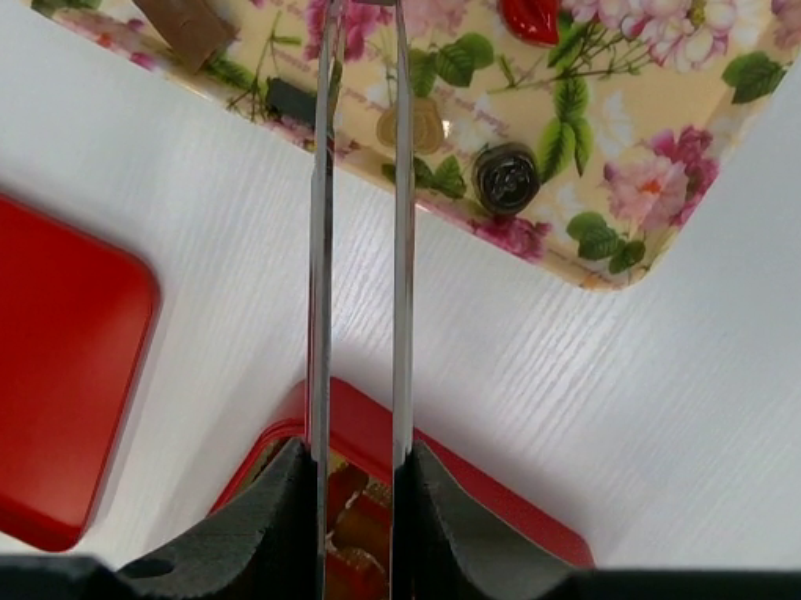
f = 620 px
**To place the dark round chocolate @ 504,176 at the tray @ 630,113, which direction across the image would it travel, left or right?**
right

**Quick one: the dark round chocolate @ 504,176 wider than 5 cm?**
no

